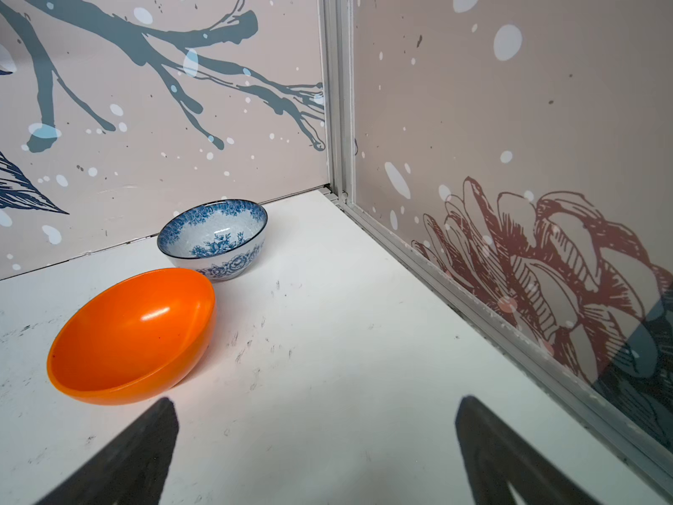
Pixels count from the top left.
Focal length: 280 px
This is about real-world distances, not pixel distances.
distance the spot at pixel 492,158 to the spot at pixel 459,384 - 192 millimetres
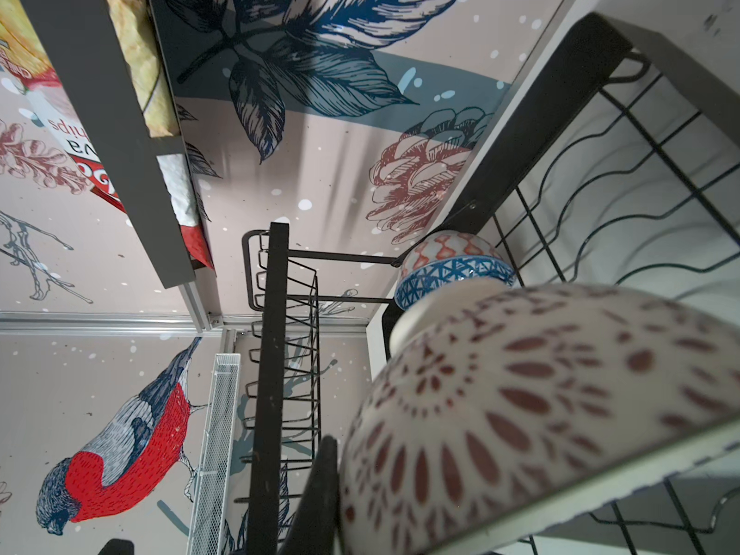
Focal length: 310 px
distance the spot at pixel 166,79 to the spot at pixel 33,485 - 784 millimetres
